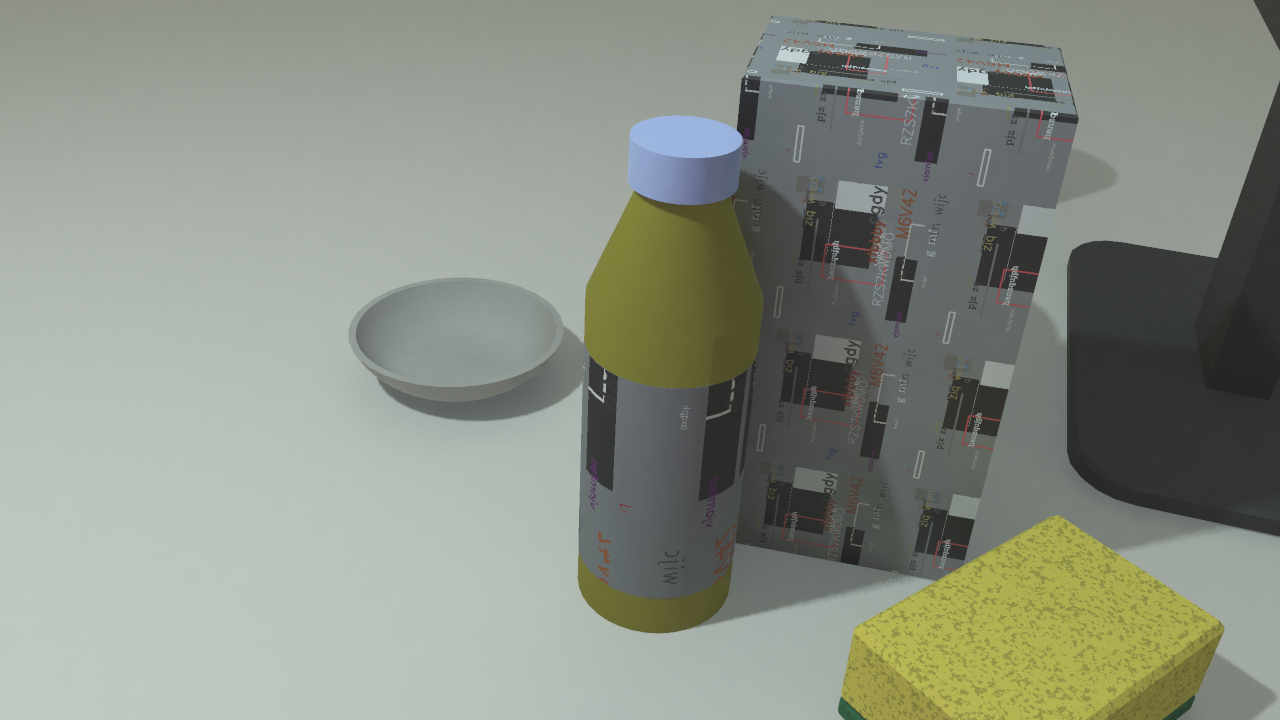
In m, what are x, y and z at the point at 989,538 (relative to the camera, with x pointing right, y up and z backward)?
(0.125, -0.064, -0.421)

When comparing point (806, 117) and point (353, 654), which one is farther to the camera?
point (353, 654)

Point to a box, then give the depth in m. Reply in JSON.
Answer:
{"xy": [889, 278], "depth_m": 0.346}

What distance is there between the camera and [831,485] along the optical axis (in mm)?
389

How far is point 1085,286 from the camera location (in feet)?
1.863

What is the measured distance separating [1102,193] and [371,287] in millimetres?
425

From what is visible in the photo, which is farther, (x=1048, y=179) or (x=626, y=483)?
(x=626, y=483)

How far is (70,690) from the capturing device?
343 mm

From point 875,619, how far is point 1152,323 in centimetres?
28.1

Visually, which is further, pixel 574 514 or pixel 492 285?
pixel 492 285

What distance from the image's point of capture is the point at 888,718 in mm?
329

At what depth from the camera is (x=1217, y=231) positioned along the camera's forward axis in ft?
2.142

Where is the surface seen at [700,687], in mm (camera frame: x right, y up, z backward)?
(18, -99, -356)

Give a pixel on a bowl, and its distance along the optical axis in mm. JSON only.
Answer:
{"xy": [456, 337], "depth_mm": 512}

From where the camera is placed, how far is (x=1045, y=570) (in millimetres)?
355

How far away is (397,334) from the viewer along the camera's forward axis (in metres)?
0.503

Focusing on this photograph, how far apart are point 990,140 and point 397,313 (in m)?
0.277

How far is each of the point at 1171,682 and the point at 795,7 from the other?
770 millimetres

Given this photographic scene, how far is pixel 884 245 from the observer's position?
0.341 m
